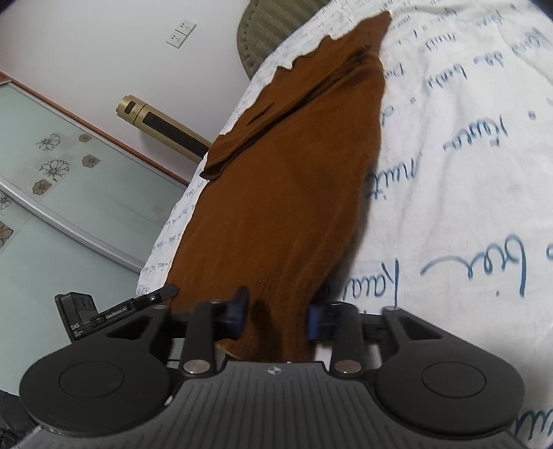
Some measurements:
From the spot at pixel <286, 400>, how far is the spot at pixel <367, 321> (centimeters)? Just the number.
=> 4.9
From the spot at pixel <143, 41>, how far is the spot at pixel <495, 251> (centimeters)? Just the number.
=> 163.8
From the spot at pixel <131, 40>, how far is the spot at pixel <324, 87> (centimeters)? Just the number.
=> 143.1
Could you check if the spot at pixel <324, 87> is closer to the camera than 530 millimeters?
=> yes
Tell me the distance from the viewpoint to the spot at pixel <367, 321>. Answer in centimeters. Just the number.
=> 8.4
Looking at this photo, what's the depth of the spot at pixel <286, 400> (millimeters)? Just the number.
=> 46
